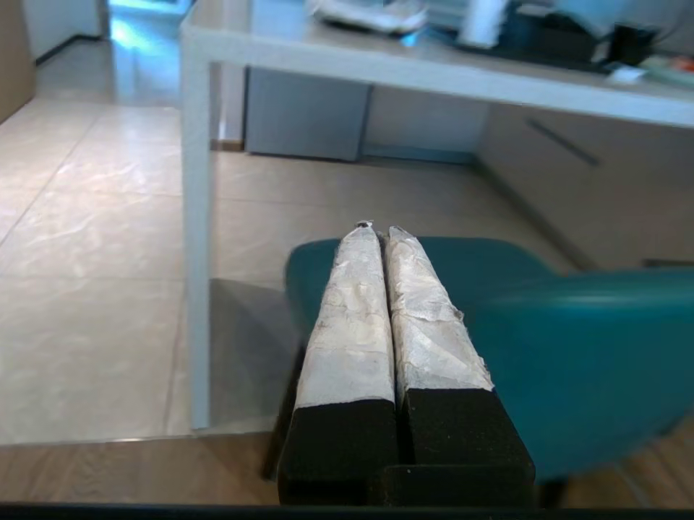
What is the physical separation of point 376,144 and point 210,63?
2.128 m

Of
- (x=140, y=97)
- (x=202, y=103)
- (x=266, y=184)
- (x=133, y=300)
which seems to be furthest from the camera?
(x=140, y=97)

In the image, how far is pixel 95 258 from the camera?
1542 mm

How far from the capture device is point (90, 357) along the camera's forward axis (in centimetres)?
119.9

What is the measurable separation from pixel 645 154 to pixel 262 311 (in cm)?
143.8

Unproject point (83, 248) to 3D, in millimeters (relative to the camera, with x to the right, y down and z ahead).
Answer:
(-899, -38, 1576)

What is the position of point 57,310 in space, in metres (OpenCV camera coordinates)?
(-0.830, 0.144, 1.319)

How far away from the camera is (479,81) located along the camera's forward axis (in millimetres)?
733

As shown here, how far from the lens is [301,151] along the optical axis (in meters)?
2.534

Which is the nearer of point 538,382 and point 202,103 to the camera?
point 538,382

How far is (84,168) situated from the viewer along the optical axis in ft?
6.711

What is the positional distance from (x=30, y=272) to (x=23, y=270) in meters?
0.023

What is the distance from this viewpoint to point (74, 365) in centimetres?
117.3

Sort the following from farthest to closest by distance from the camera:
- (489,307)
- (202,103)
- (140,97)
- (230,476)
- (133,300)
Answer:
(140,97), (133,300), (230,476), (202,103), (489,307)

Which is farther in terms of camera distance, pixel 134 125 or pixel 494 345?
pixel 134 125

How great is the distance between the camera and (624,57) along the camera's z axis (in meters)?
1.016

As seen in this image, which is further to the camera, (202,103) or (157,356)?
(157,356)

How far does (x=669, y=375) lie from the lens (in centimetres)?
35.6

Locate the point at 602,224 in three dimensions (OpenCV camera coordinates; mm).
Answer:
(1003, -137, 1858)

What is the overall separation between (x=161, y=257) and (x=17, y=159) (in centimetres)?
99.3

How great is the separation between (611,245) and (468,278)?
55.10 inches

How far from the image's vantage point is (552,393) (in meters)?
0.335

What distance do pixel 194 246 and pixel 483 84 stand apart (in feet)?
1.753
